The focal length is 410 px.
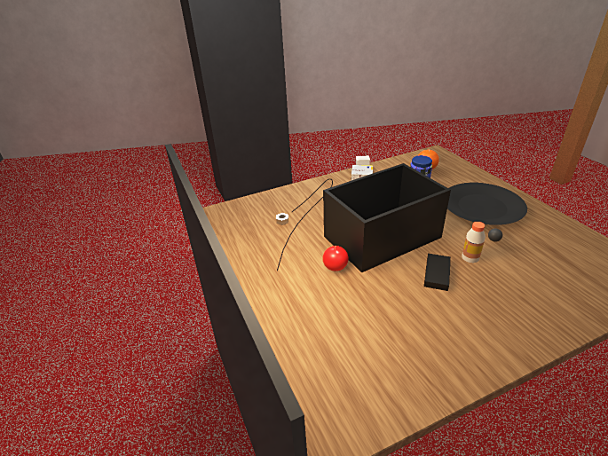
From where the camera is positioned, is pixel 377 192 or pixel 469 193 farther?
pixel 469 193

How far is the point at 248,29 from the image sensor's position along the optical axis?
94.15 inches

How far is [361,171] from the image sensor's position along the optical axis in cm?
156.7

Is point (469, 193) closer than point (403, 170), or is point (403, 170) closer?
point (403, 170)

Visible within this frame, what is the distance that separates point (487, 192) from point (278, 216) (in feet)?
2.42

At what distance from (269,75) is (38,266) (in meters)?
1.82

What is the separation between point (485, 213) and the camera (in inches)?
53.30

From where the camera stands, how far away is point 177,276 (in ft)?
7.56

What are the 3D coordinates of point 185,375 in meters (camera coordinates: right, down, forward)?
(-0.511, 0.641, 1.777)

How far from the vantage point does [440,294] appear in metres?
1.07

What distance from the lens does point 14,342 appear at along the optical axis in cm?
196.3

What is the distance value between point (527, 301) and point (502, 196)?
0.49m

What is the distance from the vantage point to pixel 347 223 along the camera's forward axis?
1.13m

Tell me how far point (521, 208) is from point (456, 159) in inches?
15.94

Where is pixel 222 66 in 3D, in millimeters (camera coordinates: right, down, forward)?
(-485, -959, 2438)

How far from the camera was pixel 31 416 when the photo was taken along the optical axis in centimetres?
165.0

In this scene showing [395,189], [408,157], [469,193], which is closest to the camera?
[395,189]
